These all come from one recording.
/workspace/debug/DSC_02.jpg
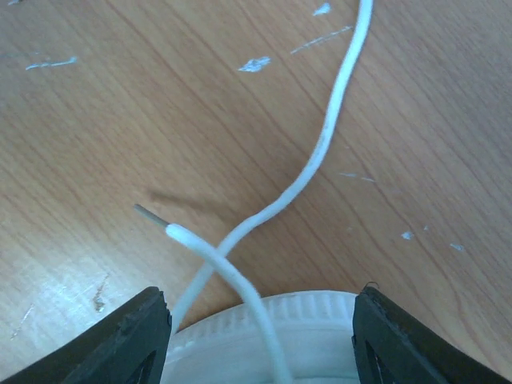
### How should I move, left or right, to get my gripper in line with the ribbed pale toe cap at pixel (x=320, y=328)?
right

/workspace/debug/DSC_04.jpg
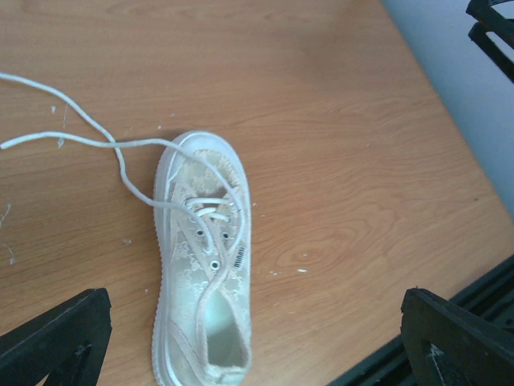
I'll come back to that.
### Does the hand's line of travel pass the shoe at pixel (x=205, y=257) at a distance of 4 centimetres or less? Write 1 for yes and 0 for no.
0

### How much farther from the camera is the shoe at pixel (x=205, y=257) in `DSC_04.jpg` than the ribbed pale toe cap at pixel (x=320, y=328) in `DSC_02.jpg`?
12 centimetres

